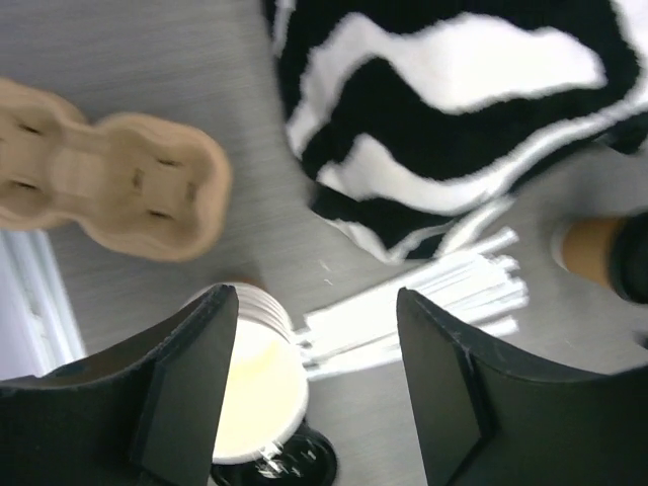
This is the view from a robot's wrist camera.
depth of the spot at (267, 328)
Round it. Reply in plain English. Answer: Roughly 0.24 metres from the viewpoint.
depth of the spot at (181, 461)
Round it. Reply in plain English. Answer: Roughly 0.09 metres from the viewpoint.
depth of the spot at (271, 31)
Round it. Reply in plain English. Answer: Roughly 0.36 metres from the viewpoint.
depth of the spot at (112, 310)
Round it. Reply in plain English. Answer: Roughly 0.38 metres from the viewpoint.
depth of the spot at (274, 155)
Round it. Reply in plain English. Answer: Roughly 0.38 metres from the viewpoint.
